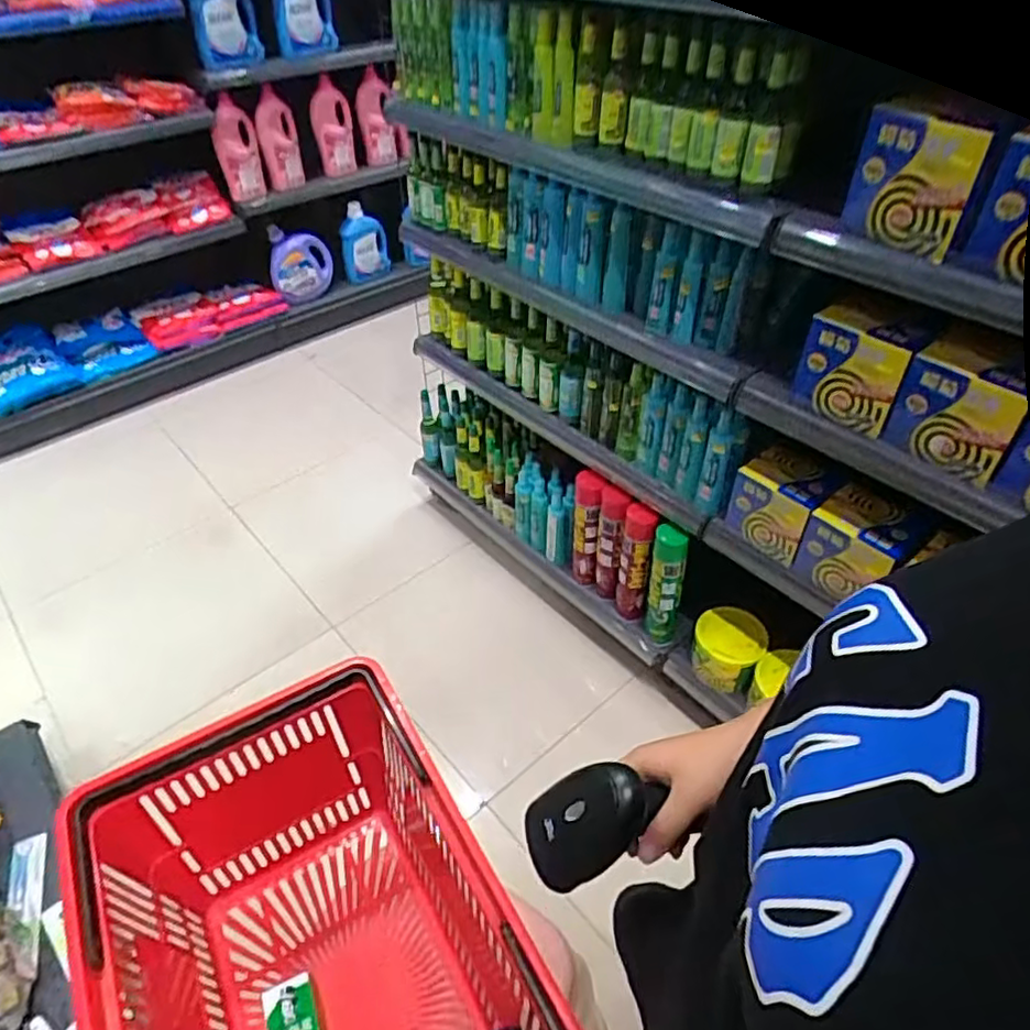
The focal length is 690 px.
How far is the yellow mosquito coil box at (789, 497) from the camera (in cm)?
112.8
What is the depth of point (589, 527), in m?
1.446
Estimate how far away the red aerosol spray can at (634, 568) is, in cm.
139.9
